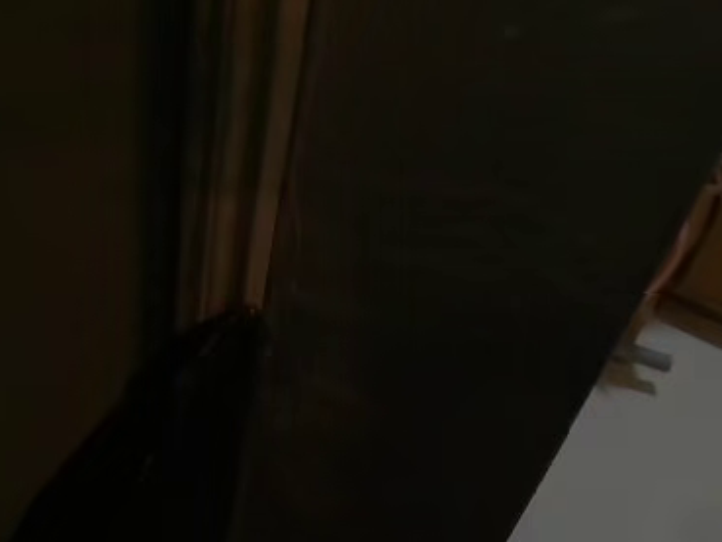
pixel [666, 157] z distance from camera (m):
0.080
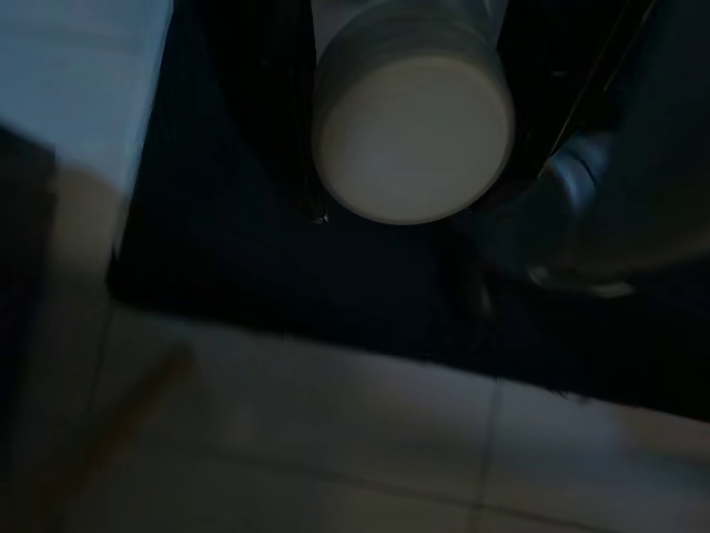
pixel [71, 168] z distance from camera (m):
0.680
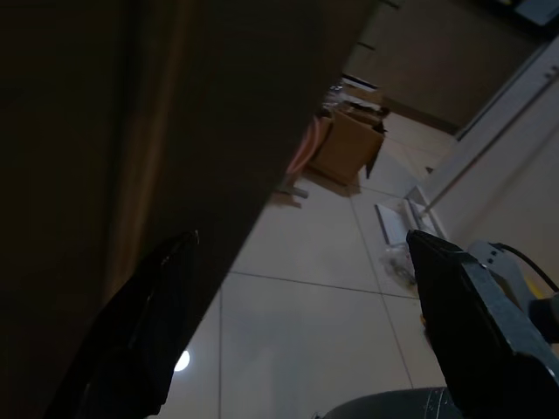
pixel [392, 322] z distance from camera (m):
1.019
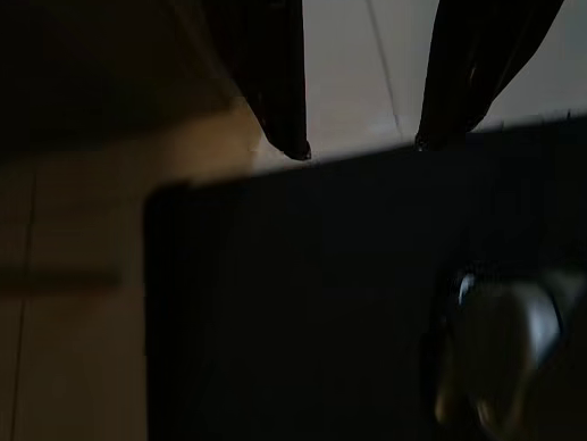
pixel [202, 91] z distance from camera (m):
0.665
